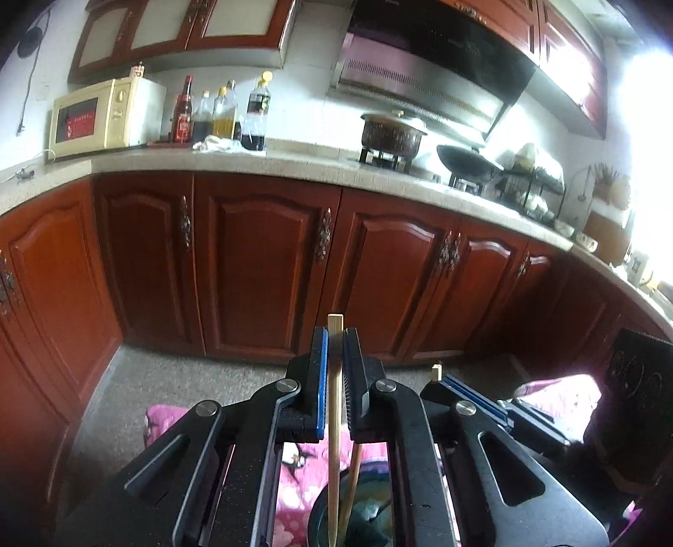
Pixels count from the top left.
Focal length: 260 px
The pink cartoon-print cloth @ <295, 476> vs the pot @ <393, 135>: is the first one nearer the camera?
Yep.

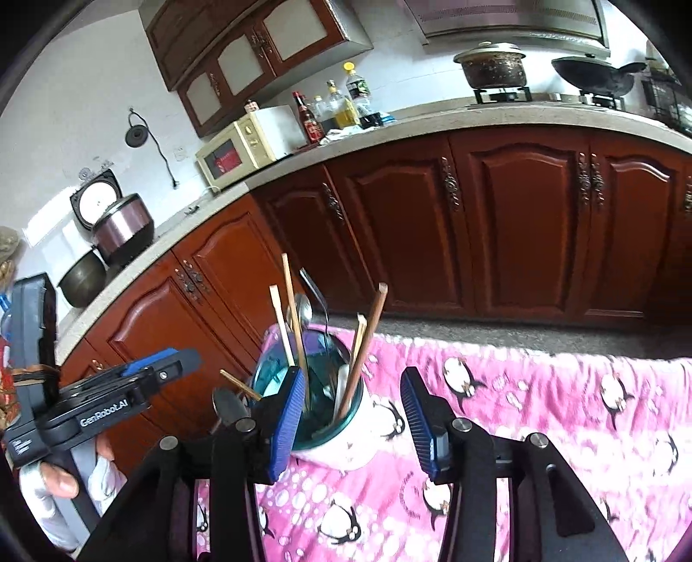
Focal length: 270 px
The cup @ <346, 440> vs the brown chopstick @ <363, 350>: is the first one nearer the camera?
Nope.

